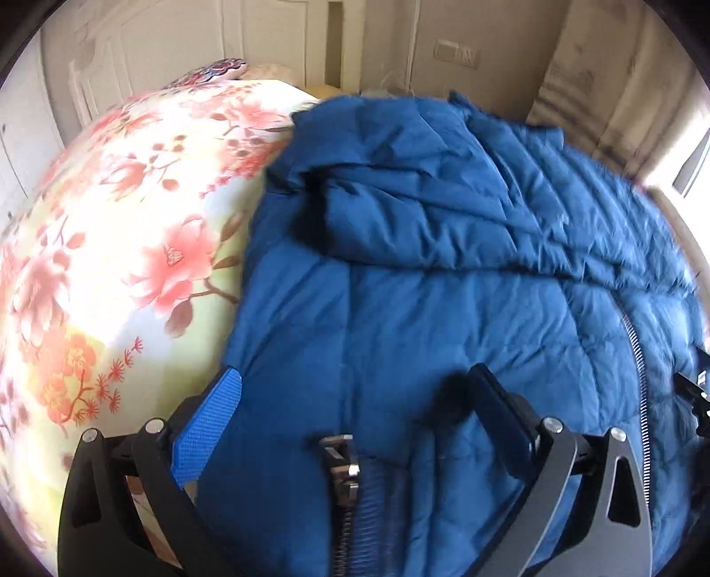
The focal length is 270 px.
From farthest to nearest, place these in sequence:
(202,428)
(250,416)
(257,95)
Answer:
1. (257,95)
2. (250,416)
3. (202,428)

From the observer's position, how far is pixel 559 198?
0.148 metres

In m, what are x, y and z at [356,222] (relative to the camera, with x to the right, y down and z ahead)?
(0.001, -0.033, 0.127)

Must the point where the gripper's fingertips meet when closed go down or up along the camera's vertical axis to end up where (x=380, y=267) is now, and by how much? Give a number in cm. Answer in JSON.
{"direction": "up", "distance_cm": 4.7}

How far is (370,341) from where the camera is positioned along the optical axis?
117 mm

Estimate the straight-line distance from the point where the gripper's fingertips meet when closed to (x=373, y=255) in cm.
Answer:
5.3

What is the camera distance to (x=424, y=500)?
80 mm

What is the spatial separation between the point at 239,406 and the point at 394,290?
8.8 centimetres

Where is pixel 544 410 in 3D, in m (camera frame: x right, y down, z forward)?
(0.088, 0.055, 0.096)

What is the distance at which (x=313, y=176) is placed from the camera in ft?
0.471

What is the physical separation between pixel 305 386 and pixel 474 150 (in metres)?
0.171

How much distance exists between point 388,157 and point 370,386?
0.388ft

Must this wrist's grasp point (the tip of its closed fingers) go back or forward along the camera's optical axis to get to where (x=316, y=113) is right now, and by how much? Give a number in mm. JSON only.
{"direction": "forward", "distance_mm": 61}

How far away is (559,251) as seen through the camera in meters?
0.133

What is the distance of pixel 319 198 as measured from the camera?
0.146 metres

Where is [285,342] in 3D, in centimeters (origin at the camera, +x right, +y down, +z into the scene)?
(-2.9, 2.1, 11.2)

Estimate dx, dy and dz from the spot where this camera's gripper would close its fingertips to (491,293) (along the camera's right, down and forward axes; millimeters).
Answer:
(72, -34, 0)

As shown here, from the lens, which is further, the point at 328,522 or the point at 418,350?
the point at 418,350

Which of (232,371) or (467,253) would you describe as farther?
(467,253)

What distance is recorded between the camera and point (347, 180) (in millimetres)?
134

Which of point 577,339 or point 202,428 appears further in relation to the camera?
point 577,339

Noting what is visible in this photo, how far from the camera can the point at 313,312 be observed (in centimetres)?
12.0

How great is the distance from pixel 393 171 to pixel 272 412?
0.131 meters

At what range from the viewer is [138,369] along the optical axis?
0.113m

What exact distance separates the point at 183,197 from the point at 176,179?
2.2cm

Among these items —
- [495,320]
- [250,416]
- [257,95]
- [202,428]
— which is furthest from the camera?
[257,95]

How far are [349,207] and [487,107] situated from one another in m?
1.123
